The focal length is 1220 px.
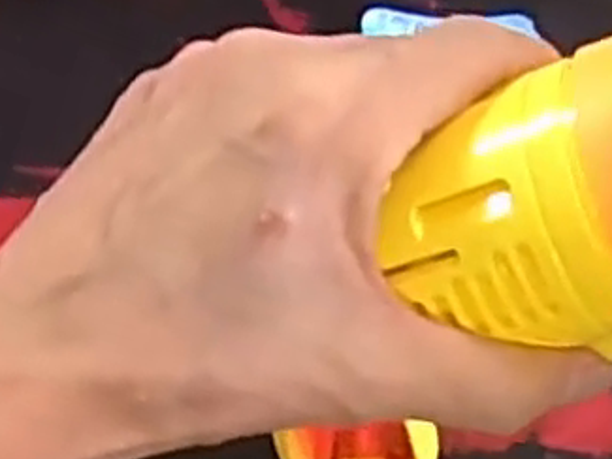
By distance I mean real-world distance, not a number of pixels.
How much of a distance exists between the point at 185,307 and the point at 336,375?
0.103 ft

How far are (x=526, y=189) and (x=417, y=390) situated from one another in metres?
0.045

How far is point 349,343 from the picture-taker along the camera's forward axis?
23.4 centimetres

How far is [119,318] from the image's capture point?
0.229m

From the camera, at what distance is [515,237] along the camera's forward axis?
0.766 feet

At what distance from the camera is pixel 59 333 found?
0.228m

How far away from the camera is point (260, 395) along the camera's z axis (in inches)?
9.11

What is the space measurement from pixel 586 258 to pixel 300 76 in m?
0.065

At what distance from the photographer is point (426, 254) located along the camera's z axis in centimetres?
24.4

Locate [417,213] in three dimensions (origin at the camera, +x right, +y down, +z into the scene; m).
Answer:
(0.022, -0.003, 0.244)

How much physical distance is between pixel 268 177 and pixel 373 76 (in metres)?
0.029

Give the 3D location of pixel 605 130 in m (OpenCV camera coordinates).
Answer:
(0.057, -0.019, 0.228)

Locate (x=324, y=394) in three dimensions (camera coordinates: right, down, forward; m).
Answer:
(0.004, 0.031, 0.232)

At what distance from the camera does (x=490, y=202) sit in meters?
0.236

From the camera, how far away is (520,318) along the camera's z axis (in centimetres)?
24.2

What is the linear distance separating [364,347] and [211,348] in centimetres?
3.0

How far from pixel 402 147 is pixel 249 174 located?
31 millimetres

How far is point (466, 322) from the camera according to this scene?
0.811 ft
